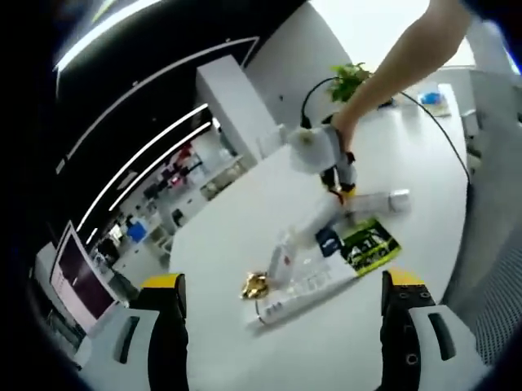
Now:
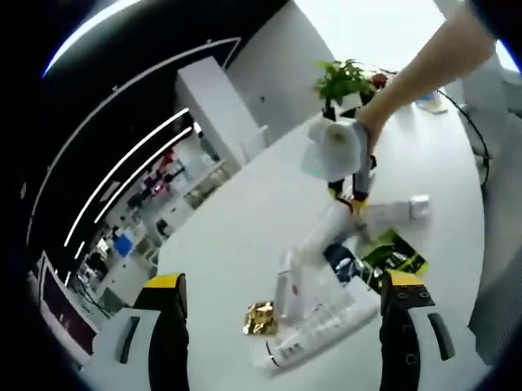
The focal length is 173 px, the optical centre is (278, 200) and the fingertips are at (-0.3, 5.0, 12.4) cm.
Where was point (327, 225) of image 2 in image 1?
[319, 211]
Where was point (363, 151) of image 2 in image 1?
[336, 150]
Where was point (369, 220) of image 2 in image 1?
[357, 208]
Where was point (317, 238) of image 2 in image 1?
[311, 223]
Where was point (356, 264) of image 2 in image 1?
[338, 243]
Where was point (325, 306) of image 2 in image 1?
[308, 274]
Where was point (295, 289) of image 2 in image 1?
[287, 260]
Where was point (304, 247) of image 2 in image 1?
[300, 229]
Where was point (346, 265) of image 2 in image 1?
[330, 244]
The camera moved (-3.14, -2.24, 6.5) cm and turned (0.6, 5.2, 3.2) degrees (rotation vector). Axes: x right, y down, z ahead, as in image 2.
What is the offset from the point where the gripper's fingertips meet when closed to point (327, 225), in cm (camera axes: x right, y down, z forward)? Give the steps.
Match in image 1: (319, 211)
Lens distortion: small
Corrected for the turn = (319, 211) rotated by (-0.6, -5.2, -3.2) degrees = (303, 211)
Parallax in x = 303 - 327 = -24 px
Pixels from centre = 303 - 278 = 25 px
Depth = (focal length * move right - pixels from centre * move ahead) / parallax = (173 * (-3.14) - 25 * 6.5) / (-24) = (-543.22 - 162.5) / (-24) = -705.72 / (-24) = 29.4 cm
Right of the camera ≈ 8.6 cm
Down from the camera ≈ 4.3 cm
From the fingertips = (right, down, depth) - fingertips = (8.6, 4.3, 29.4) - (-0.3, 5.0, 12.4) = (8.9, -0.7, 17.0) cm
Between the fingers? no
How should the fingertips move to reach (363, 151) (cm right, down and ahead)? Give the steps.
Match in image 1: (336, 150)
Lens distortion: too large to triangulate
Depth ≈ 19.1 cm
Right of the camera ≈ 10.6 cm
Down from the camera ≈ -6.1 cm
From the fingertips = (right, down, depth) - fingertips = (10.6, -6.1, 19.1) - (-0.3, 5.0, 12.4) = (10.9, -11.1, 6.7) cm
Between the fingers? no
